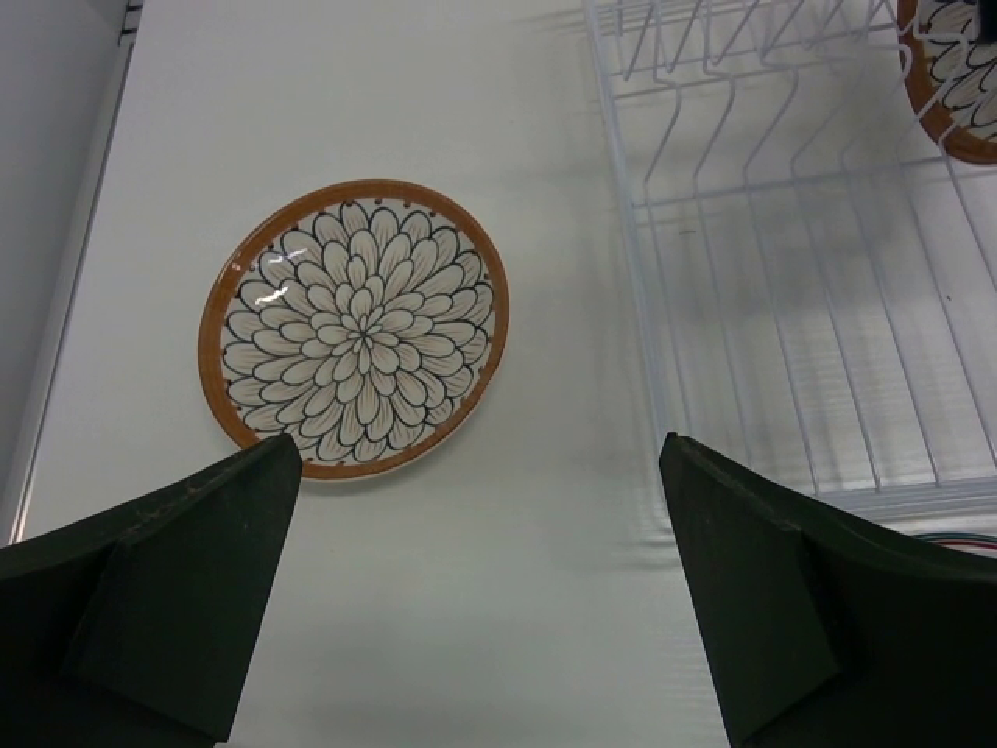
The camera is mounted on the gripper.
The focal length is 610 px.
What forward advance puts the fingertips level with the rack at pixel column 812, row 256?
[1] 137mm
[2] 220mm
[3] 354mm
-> [2]
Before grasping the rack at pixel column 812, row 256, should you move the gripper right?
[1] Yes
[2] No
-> [1]
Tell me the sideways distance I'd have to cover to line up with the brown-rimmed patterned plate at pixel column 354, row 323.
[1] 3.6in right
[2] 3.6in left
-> [2]
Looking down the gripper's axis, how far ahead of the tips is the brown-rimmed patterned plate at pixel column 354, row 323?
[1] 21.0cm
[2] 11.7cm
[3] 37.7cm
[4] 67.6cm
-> [1]
